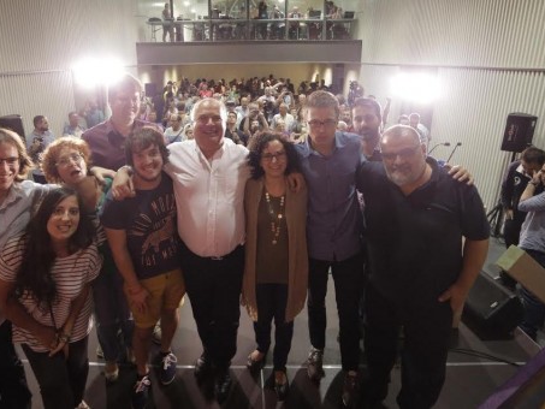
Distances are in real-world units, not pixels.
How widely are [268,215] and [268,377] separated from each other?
1.28m

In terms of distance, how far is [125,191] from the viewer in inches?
74.6

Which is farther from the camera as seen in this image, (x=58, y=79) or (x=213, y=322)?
(x=58, y=79)

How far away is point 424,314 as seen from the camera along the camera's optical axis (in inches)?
84.5

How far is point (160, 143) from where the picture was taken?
6.68ft

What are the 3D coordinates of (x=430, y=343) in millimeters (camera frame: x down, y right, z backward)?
(755, 844, -2176)

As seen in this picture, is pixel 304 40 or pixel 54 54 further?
pixel 304 40

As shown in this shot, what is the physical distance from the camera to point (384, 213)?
2.13m

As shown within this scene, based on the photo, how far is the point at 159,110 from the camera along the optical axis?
12843mm

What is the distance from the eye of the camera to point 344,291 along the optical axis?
2488mm

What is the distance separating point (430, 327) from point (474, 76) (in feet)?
19.0

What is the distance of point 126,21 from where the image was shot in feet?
38.8

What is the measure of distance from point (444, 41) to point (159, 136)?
24.4 ft

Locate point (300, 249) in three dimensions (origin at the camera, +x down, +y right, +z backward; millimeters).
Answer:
(271, 157, -2319)

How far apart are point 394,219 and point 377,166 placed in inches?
12.4

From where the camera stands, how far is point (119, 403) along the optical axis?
2468mm

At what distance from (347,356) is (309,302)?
0.44 m

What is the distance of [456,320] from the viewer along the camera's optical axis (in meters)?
2.29

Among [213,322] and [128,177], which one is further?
[213,322]

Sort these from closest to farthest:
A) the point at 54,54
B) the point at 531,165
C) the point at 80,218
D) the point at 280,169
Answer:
the point at 80,218 < the point at 280,169 < the point at 531,165 < the point at 54,54

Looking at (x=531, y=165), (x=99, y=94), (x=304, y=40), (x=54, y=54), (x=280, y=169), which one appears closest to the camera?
(x=280, y=169)

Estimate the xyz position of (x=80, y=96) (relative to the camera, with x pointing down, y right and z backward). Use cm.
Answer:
(-249, -445, -835)

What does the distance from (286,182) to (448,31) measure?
23.0ft
